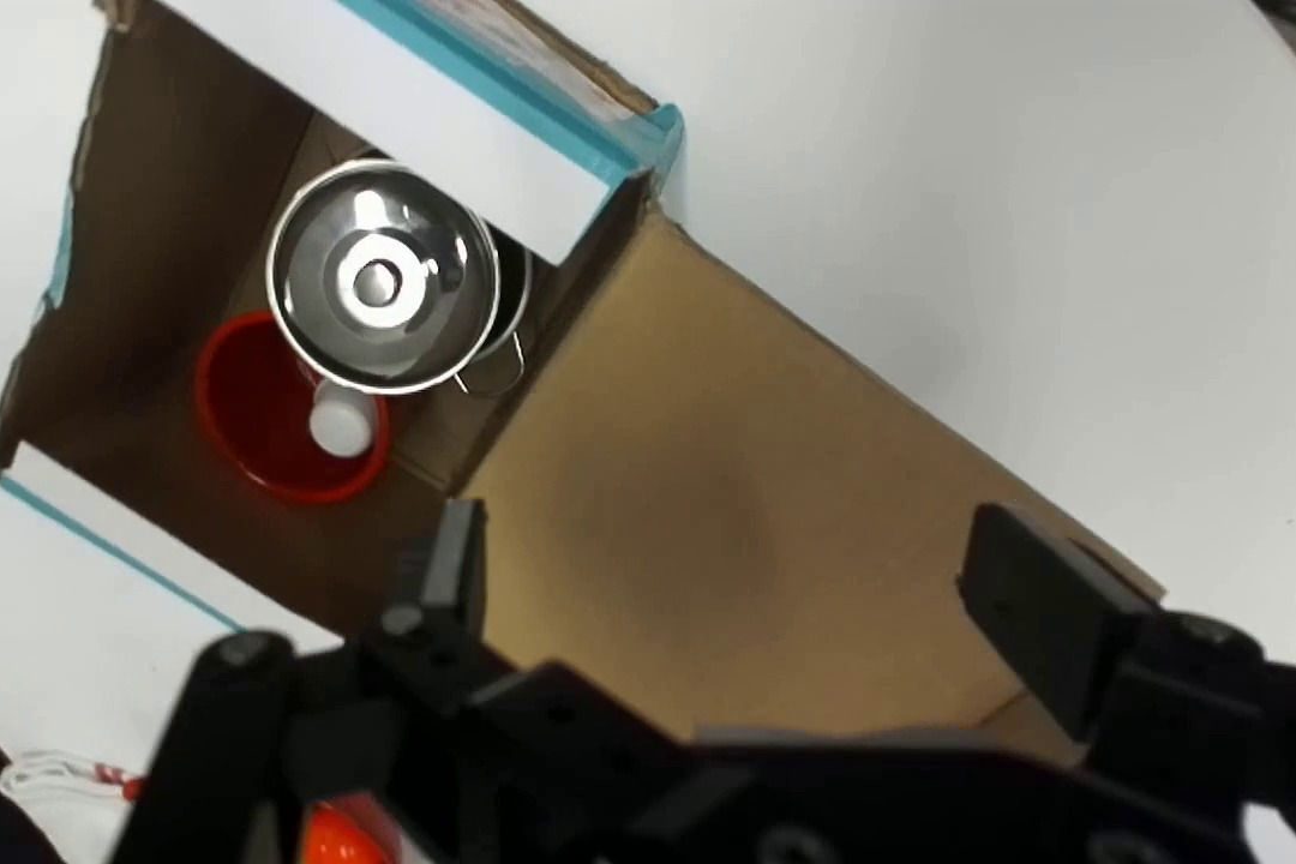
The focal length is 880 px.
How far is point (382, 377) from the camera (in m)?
0.372
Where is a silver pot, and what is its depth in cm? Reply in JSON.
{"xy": [514, 293], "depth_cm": 37.5}
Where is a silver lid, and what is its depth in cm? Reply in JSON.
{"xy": [376, 281], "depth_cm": 35.9}
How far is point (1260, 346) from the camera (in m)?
0.382
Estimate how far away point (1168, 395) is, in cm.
39.7
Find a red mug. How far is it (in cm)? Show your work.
Location: (238, 397)
Opposite edges: (201, 353), (372, 480)
Size in pixels = √((372 − 201)² + (480 − 353)²) = 213 px
Physical size ≈ 9.4 cm
Distance from the camera = focal length × physical size / size in pixels = 880 × 9.4 / 213 = 38.8 cm
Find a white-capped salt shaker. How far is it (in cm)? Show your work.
Location: (342, 423)
Opposite edges: (311, 411), (376, 434)
Size in pixels = √((376 − 311)² + (434 − 411)²) = 69 px
Physical size ≈ 3.2 cm
Distance from the camera = focal length × physical size / size in pixels = 880 × 3.2 / 69 = 40.8 cm
